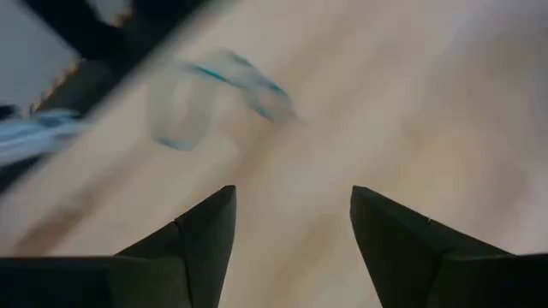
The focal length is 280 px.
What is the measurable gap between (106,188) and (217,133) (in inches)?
3.39

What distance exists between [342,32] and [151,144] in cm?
16.6

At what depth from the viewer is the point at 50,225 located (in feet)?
0.623

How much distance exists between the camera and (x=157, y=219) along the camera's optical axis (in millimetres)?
190

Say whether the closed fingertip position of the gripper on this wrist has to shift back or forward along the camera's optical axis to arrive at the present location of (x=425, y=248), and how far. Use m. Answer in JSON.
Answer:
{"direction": "back", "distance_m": 0.043}

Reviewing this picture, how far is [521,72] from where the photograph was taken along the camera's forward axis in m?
0.207

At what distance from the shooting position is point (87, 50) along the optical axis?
0.213m

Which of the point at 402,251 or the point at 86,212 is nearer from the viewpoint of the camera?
the point at 402,251

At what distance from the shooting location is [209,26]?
215 millimetres

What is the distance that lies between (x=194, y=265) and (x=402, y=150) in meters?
0.176

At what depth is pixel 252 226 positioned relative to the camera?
18.8 cm

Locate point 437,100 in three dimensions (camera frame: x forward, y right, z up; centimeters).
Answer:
(20.3, 12.1, 3.9)

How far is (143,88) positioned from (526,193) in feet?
0.925

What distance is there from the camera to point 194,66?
0.209m

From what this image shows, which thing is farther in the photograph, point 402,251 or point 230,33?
point 230,33

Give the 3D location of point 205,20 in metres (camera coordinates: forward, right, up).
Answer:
(0.217, -0.053, 0.105)

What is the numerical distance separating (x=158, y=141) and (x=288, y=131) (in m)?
0.093

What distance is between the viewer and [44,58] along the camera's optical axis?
21.2 centimetres

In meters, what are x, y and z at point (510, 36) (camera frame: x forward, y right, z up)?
(0.212, 0.183, 0.090)

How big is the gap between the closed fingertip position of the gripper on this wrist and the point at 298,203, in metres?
0.083

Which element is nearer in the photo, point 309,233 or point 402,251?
point 402,251

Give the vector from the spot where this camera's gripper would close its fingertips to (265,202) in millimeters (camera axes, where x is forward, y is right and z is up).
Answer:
(82, -15, -14)

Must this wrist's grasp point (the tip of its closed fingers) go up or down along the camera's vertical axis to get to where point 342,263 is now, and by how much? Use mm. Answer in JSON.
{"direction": "down", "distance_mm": 53}

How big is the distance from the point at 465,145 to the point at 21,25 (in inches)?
13.69

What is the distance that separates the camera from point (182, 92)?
206 millimetres
